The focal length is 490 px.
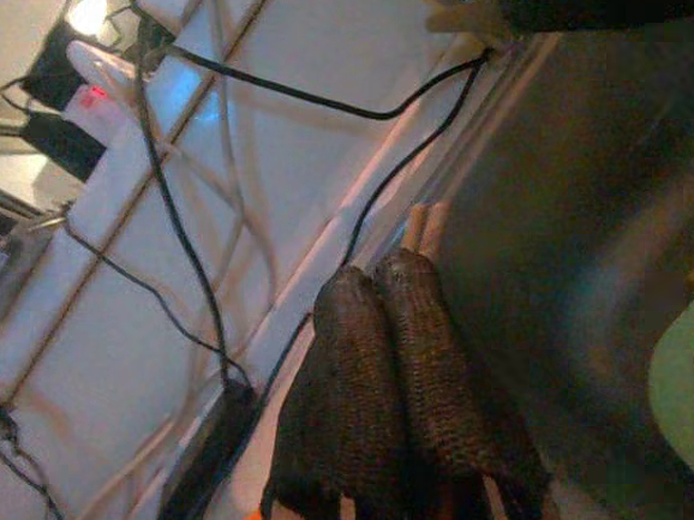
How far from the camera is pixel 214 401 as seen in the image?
0.479 metres

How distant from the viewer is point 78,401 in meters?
0.461

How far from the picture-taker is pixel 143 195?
423 millimetres

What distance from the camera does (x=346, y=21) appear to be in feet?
1.370

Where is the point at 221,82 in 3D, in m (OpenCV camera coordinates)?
(-0.108, -0.153, 0.414)

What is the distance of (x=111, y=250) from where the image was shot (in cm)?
43.1

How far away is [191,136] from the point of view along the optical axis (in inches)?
16.61

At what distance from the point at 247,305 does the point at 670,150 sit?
39.2 centimetres

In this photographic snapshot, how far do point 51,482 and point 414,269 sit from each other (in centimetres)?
54.4

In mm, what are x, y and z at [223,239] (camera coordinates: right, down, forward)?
(-114, -19, 449)

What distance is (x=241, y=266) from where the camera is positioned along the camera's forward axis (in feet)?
1.515

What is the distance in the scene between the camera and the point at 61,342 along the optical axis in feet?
1.461

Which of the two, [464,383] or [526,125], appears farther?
[526,125]

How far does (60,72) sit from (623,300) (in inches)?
20.38

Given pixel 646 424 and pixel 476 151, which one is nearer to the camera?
pixel 646 424

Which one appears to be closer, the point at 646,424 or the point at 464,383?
the point at 464,383

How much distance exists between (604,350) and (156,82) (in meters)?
0.410
